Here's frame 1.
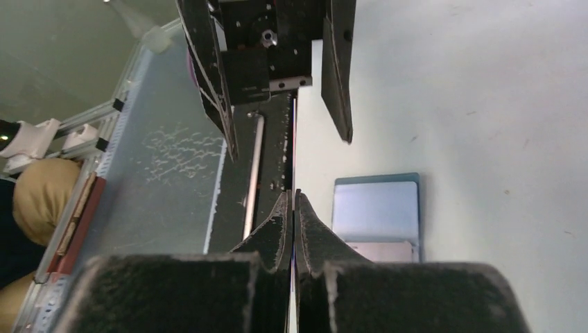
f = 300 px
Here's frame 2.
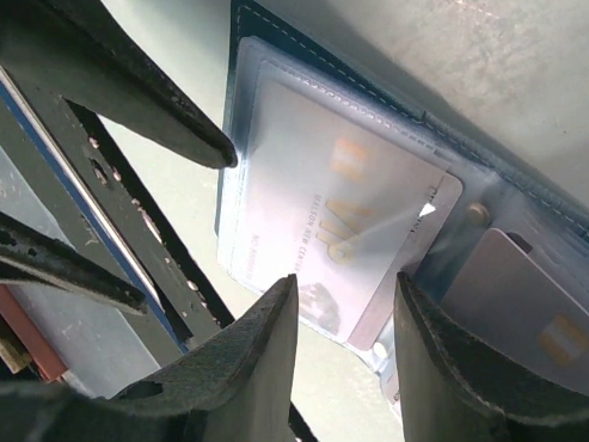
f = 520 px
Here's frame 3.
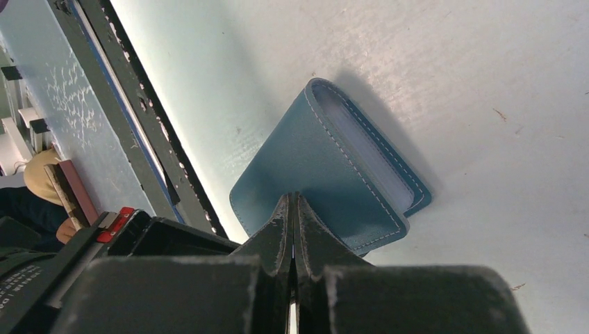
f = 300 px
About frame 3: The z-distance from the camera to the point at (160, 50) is 9 inches.
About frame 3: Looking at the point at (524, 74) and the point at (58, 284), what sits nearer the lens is the point at (524, 74).
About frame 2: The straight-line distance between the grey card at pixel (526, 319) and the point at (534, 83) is 2 inches.
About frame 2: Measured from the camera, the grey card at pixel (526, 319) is 4 inches away.
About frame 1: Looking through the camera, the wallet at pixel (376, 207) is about 14 inches away.
